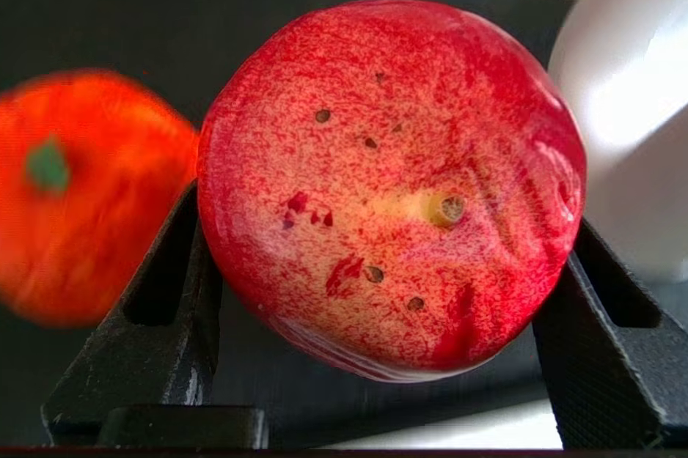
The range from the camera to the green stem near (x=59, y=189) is 0.14 meters.
